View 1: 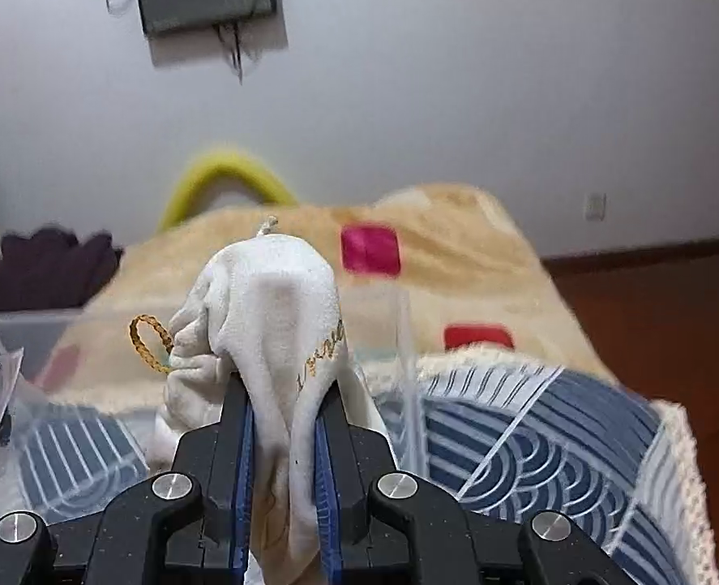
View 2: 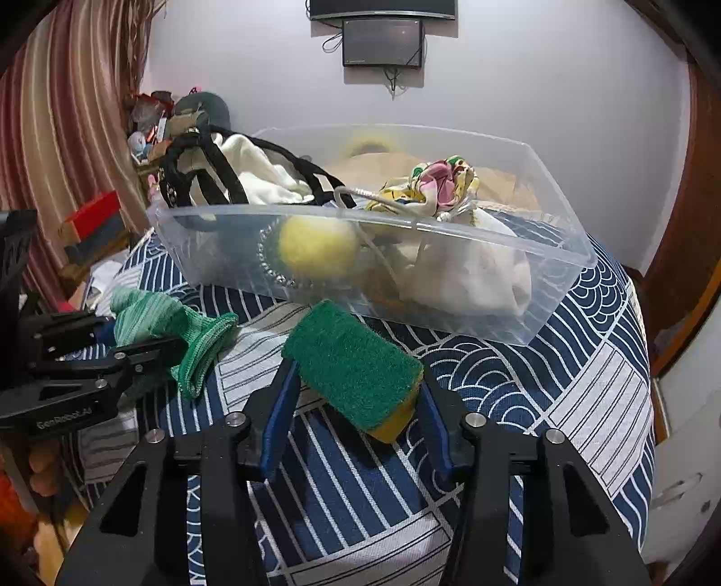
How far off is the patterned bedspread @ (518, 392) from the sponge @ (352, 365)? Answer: 0.09 m
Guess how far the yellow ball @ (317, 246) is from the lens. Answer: 0.14 m
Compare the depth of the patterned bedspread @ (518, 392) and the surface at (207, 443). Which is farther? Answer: The patterned bedspread @ (518, 392)
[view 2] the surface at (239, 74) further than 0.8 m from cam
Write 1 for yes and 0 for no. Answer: 1
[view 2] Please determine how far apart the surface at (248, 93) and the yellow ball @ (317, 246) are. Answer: 1.75 m
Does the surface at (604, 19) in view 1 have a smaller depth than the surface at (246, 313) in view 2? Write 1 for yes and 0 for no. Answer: 0
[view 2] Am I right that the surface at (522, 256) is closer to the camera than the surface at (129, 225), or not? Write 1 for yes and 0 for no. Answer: 1
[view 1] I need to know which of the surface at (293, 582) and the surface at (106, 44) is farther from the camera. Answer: The surface at (106, 44)
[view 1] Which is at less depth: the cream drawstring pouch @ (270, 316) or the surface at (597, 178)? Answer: The cream drawstring pouch @ (270, 316)
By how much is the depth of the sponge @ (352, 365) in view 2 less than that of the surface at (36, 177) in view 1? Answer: 1.31 m
